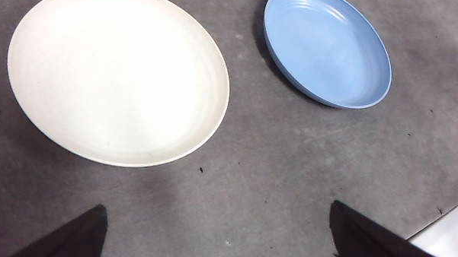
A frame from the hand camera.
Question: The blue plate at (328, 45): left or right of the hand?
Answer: right

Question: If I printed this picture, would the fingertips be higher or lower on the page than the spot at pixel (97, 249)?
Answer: higher

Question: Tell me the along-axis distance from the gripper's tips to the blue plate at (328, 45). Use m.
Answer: 0.397 metres

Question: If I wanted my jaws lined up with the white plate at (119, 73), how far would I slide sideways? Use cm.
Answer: 10.1 centimetres left

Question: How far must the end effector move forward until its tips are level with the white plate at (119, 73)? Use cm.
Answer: 23.8 centimetres

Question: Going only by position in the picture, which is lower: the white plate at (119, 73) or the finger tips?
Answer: the finger tips

